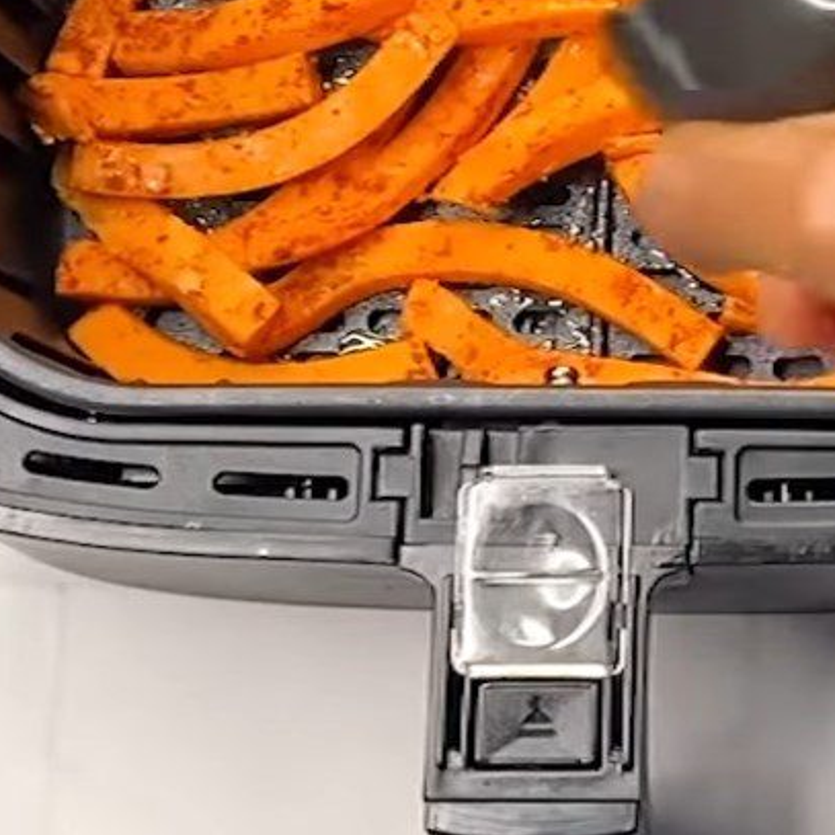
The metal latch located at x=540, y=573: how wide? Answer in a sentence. The width of the metal latch located at x=540, y=573 is 3.4 cm.
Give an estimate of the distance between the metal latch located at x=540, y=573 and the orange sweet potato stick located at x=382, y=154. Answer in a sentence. The estimated distance from the orange sweet potato stick located at x=382, y=154 to the metal latch located at x=540, y=573 is 11.9 cm.
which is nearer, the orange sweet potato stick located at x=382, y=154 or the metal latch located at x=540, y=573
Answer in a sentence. Comparing how far the orange sweet potato stick located at x=382, y=154 and the metal latch located at x=540, y=573 are from the camera, the nearer is the metal latch.
